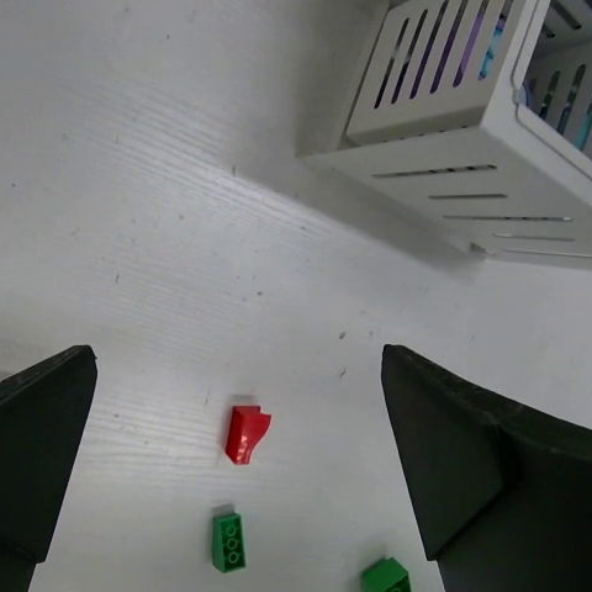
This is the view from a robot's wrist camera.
Prompt: Toward the small green lego @ (x=227, y=527) in the image: is the small red lego @ (x=248, y=428) moved up or down?
Response: Down

Prompt: Sideways direction to move the gripper away from the small green lego @ (x=227, y=527)?
Response: Right

